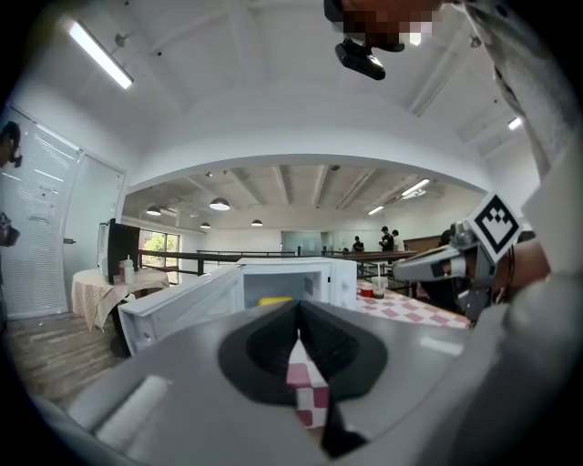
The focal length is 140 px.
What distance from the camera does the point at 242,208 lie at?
176.51 inches

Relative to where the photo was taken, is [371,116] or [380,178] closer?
[371,116]

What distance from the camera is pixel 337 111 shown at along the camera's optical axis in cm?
142.8

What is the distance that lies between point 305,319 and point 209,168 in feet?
6.979

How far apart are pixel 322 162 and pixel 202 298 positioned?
1.789 metres

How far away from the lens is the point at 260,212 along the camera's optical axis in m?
4.483

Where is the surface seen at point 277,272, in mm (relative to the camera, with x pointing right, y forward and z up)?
(-54, 447, -132)

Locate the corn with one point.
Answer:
[273,300]

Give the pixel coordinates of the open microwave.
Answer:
(314,273)

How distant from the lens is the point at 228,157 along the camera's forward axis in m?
1.468

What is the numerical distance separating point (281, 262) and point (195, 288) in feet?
1.077

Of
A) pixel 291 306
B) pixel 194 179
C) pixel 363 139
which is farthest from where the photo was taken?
pixel 194 179

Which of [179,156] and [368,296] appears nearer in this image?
[368,296]

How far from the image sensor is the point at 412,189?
3.508 m

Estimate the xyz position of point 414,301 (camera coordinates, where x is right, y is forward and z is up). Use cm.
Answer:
(65.3, 55.6, -37.2)

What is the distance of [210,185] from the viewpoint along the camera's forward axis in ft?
11.854

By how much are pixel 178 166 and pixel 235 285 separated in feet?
7.161

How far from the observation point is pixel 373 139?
1416mm

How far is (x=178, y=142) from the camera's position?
4.982 feet
